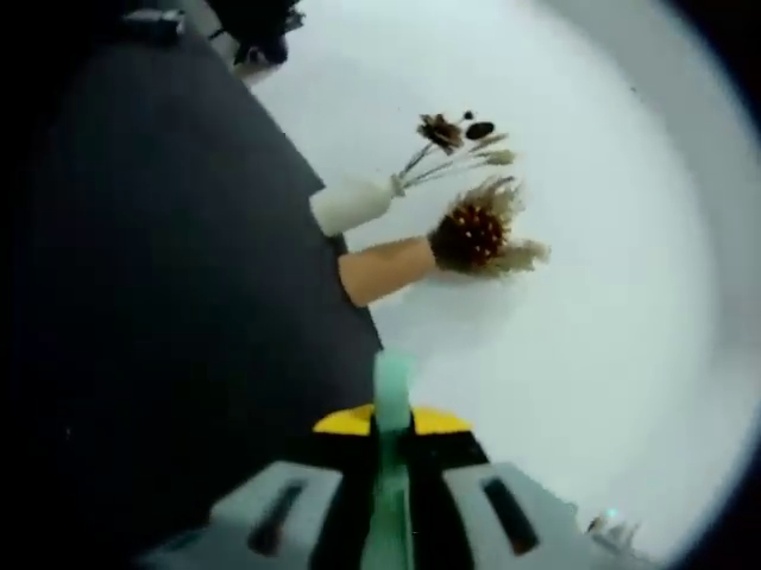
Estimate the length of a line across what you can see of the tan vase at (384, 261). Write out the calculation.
Actual size ≈ 7.1 cm
Endpoints: (379, 245), (394, 290)
Size in pixels = √((394 − 379)² + (290 − 245)²) = 47 px
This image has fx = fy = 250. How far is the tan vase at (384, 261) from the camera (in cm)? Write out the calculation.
Distance = focal length × actual size ÷ size in pixels = 250 × 7.1 ÷ 47 = 37.8 cm
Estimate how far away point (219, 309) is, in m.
0.102
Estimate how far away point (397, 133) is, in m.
0.521
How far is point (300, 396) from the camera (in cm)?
14.5
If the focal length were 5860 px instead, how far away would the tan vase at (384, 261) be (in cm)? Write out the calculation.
Distance = focal length × actual size ÷ size in pixels = 5860 × 7.1 ÷ 47 = 885.2 cm
